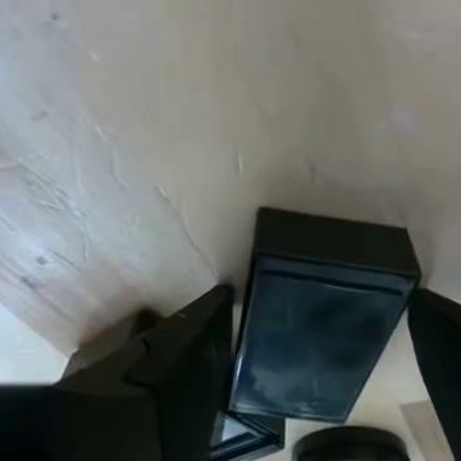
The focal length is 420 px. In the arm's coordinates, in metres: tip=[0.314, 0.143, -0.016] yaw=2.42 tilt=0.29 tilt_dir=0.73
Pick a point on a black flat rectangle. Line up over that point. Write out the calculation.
Black flat rectangle: at (319, 325)
Spot straight below the gripper: (323, 304)
Offset right in the image ≈ -0.002 m
Offset up in the image ≈ 0.010 m (as if seen from straight overhead; perspective puts the point's pixel below the landing spot)
Image right, in the arm's axes = (cos(yaw), sin(yaw)) = (cos(2.42), sin(2.42)) = (-0.751, 0.661)
Image up, in the arm's axes = (-sin(yaw), cos(yaw)) = (-0.661, -0.751)
Move = offset right · image right + offset up · image up = -0.002 · (-0.751, 0.661) + 0.010 · (-0.661, -0.751) = (-0.005, -0.009) m
Target = tip + move = (0.314, 0.143) + (-0.005, -0.009) = (0.309, 0.134) m
Distance to move = √((-0.005)² + (-0.009)²) = 0.010 m
Lined up already (within 0.02 m)? 0.010 < 0.02, so yes
